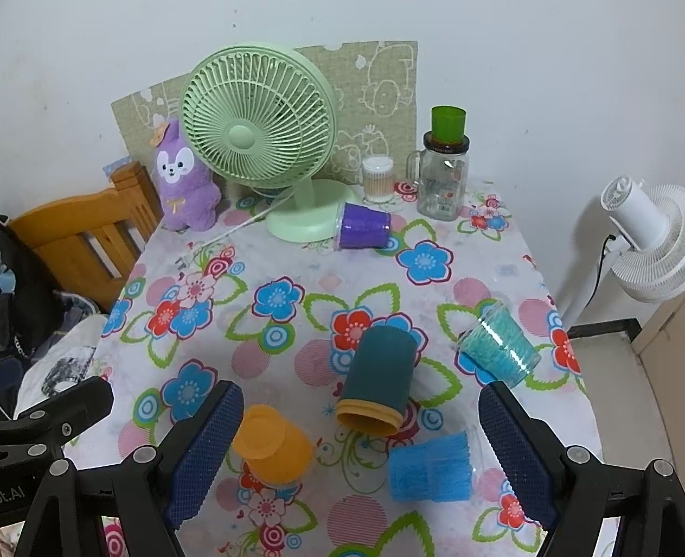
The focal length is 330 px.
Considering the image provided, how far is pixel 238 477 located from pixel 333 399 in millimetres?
140

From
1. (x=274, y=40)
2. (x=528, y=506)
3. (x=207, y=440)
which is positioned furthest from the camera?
(x=274, y=40)

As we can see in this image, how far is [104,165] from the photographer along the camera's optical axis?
59.7cm

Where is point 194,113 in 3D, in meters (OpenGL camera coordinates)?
(-0.193, 0.215, -0.365)

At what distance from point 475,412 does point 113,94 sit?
82.4cm

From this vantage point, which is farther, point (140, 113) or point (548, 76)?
point (140, 113)

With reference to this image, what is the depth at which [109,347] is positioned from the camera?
17.36 inches

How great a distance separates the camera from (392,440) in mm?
316

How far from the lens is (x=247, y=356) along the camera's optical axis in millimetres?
407

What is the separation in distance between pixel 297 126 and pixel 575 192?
66.9cm

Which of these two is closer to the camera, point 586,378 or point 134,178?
point 134,178

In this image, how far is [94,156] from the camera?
0.577 m

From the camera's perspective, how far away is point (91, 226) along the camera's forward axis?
0.667 meters

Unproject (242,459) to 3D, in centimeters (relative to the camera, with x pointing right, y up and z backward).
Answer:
(-11.3, -19.6, -31.6)

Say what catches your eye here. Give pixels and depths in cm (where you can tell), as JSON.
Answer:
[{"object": "purple plush toy", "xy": [181, 176], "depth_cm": 54.2}, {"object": "orange cup", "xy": [272, 445], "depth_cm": 25.0}, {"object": "flowered table", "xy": [276, 336], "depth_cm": 42.2}, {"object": "white floor fan", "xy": [656, 244]}, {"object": "blue ribbed cup", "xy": [431, 469], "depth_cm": 23.7}, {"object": "purple cup", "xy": [363, 226], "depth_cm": 47.8}]

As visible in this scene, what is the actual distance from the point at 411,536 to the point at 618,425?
1165 millimetres

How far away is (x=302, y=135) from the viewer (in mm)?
370

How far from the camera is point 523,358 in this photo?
0.302 metres
